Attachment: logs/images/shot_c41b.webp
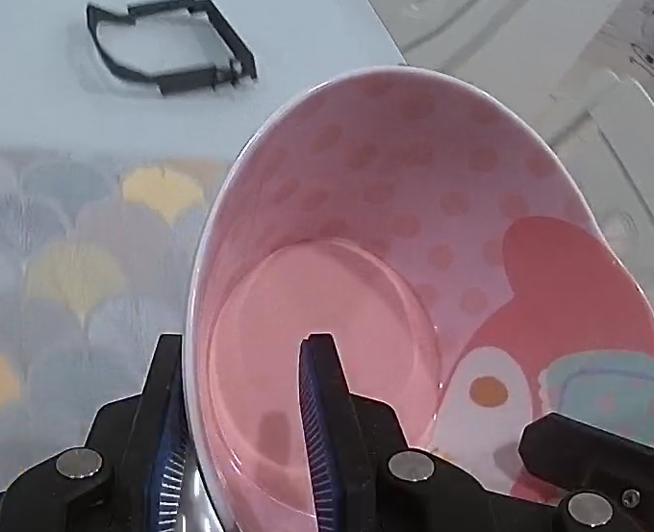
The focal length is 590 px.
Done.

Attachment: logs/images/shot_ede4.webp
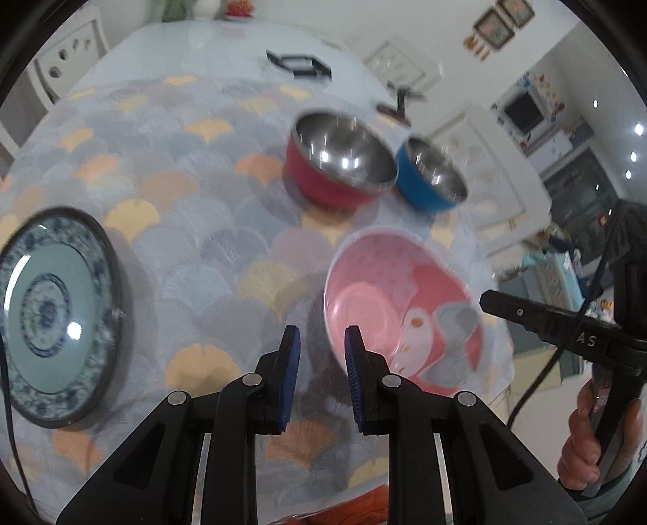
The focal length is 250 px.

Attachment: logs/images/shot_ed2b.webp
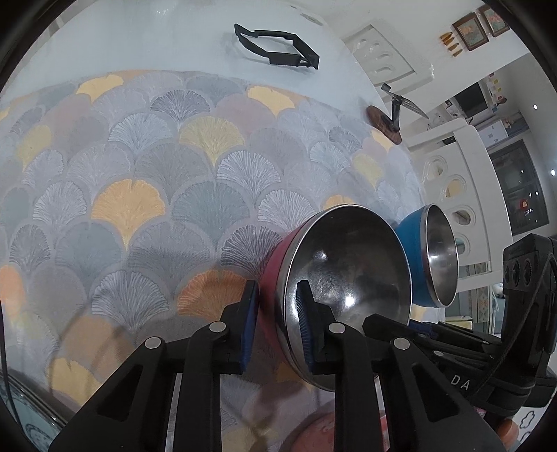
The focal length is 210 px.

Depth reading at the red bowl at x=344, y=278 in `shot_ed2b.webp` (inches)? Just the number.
6.7

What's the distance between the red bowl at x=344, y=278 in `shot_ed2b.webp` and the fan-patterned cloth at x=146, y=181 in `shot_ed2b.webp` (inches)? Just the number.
6.9

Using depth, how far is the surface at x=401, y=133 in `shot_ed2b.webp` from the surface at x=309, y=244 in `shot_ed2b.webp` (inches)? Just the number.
18.2

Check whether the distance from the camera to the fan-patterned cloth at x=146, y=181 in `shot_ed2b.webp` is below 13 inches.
yep

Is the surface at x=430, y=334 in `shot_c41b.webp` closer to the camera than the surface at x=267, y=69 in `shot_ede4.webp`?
yep

